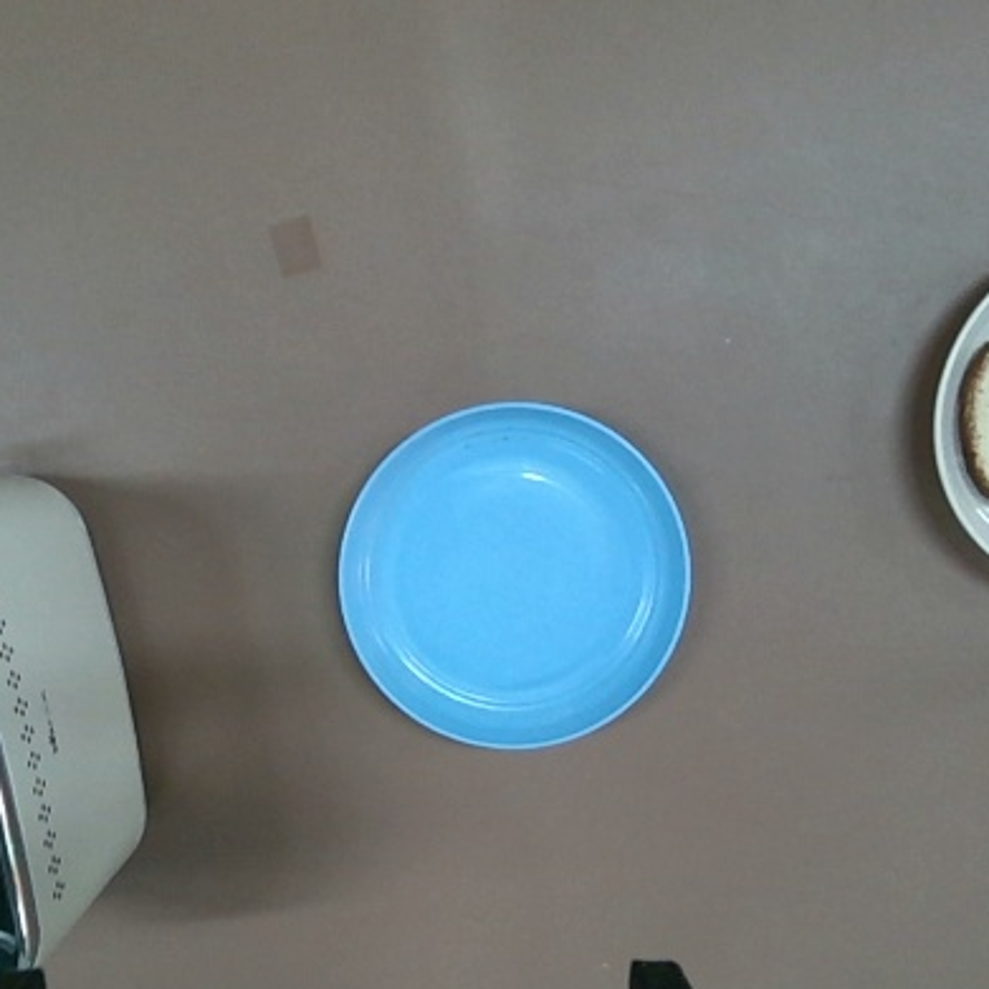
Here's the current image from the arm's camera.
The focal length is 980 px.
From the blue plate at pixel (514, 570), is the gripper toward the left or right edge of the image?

left

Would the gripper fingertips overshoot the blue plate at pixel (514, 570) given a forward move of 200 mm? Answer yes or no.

no

